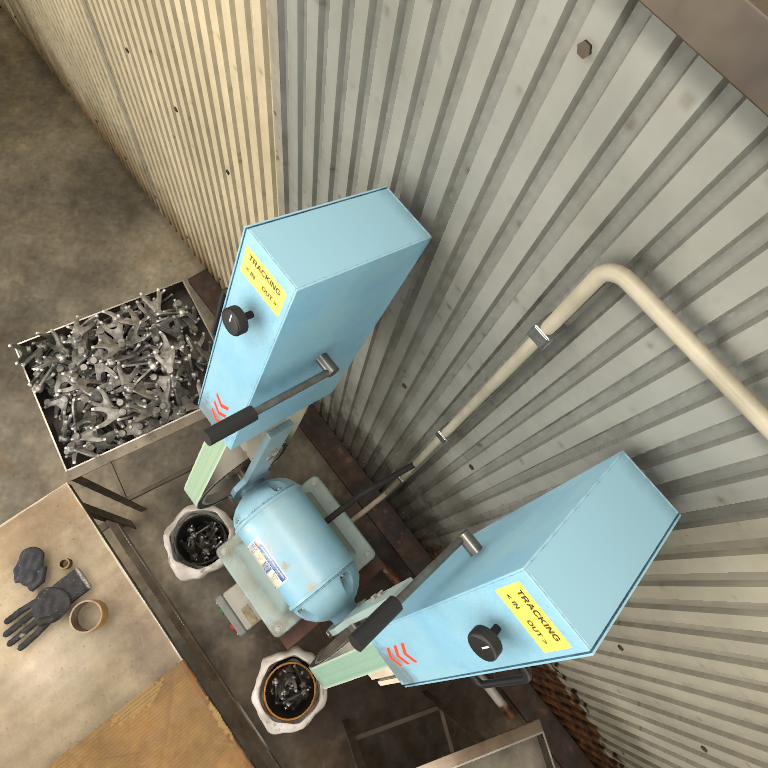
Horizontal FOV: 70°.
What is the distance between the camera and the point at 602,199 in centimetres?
52.5

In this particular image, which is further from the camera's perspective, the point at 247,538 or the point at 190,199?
the point at 190,199

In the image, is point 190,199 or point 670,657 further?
point 190,199

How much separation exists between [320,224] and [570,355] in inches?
14.05

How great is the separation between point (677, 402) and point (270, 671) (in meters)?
1.696

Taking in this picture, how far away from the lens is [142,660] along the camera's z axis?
1.231 m

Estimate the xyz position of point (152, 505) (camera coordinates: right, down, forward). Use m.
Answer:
(-0.826, 0.433, 1.954)

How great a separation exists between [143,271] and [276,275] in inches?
73.71

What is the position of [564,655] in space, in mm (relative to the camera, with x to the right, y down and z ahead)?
(184, 277, 558)

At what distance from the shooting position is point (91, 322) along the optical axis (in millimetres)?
1453

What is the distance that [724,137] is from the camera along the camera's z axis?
40.8cm

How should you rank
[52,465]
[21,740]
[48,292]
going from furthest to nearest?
[48,292] → [52,465] → [21,740]

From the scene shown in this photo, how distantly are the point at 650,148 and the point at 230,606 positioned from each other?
1.440 metres

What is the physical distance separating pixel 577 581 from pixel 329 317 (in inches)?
17.43

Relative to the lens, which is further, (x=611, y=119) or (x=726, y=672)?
(x=726, y=672)

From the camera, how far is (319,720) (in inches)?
71.04

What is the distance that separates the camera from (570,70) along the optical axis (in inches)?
18.70

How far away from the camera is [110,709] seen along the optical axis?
1192 mm

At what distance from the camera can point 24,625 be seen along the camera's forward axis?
1221 millimetres

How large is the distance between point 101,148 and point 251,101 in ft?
5.926

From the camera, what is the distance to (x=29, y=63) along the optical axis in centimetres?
252.4

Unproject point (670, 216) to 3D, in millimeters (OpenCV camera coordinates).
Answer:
(250, -146, 479)

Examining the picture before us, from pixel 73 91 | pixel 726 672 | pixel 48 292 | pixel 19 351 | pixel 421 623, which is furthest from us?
pixel 73 91
